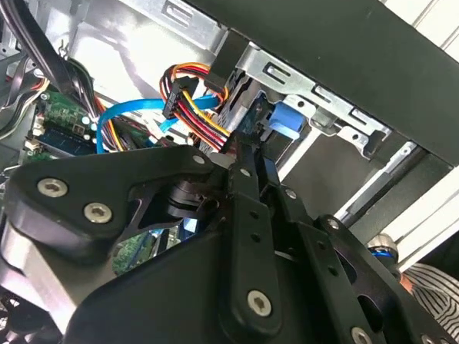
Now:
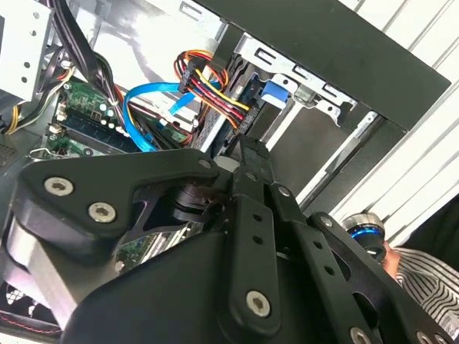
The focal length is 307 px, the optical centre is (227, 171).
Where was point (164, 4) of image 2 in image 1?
[142, 3]
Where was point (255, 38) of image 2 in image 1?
[264, 50]
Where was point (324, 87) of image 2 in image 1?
[351, 113]
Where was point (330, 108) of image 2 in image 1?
[355, 136]
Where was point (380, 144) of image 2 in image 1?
[417, 182]
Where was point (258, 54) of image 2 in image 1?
[268, 70]
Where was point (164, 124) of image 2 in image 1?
[154, 141]
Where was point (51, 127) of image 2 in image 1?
[27, 143]
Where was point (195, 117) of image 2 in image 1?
[190, 135]
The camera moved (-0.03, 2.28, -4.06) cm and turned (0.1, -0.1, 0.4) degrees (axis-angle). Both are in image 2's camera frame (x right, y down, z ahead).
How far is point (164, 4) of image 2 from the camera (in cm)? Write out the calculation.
Same point in image 1: (142, 3)
Lens distortion: small
Corrected for the turn = (142, 3) rotated by (-0.1, 0.1, -0.4) degrees = (141, 4)
Shift in x = 141 − 164 = -23 px
Pixels from centre = 141 − 227 = -86 px
Depth = (focal length × move right − pixels from centre × move ahead) / shift = (307 × (-0.03) − (-86) × (-4.06)) / (-23) = (-9.21 − 349.16) / (-23) = -358.37 / (-23) = 15.6 cm
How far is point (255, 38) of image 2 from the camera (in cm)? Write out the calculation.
Same point in image 1: (264, 50)
Lens distortion: small
Corrected for the turn = (264, 50) rotated by (-0.1, 0.1, -0.4) degrees = (264, 50)
Shift in y = 50 − 38 = 12 px
Pixels from centre = 50 − 171 = -121 px
Depth = (focal length × move down − pixels from centre × move ahead) / shift = (307 × 2.28 − (-121) × (-4.06)) / 12 = (699.96 − 491.26) / 12 = 208.7 / 12 = 17.4 cm
